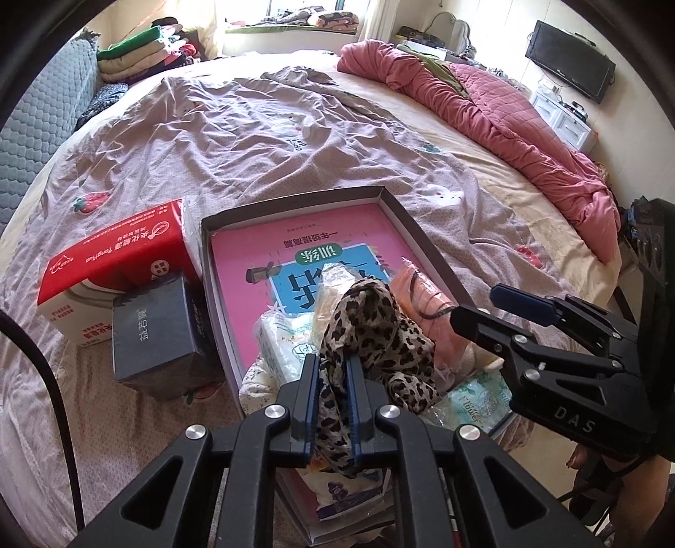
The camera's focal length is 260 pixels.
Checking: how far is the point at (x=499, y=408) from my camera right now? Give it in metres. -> 0.179 metres
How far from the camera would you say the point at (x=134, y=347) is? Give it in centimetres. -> 14.0 centimetres
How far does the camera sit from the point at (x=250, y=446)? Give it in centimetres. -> 6.1 centimetres
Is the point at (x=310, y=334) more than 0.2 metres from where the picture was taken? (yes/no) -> no
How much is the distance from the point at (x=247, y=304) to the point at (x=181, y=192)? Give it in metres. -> 0.224 metres
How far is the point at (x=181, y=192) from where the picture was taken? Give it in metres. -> 0.305 metres
